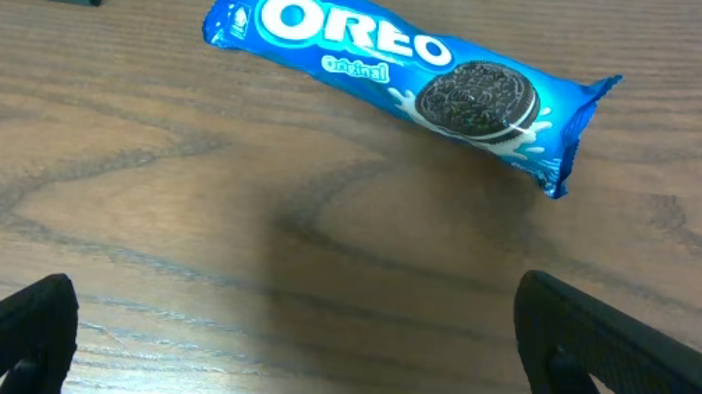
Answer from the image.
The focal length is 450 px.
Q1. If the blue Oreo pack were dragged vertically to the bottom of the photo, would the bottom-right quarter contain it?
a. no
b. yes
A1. b

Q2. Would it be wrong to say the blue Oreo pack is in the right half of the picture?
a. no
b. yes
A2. a

